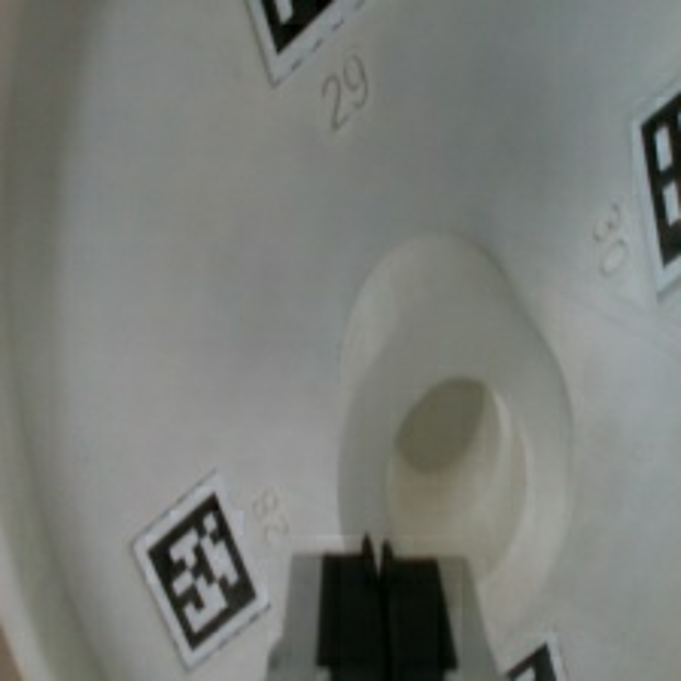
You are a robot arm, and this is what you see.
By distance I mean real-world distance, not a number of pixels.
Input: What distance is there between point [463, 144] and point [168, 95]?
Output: I get 57 mm.
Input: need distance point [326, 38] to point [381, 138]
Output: Looks like 15 mm.
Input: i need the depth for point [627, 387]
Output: Estimated at 109 mm.
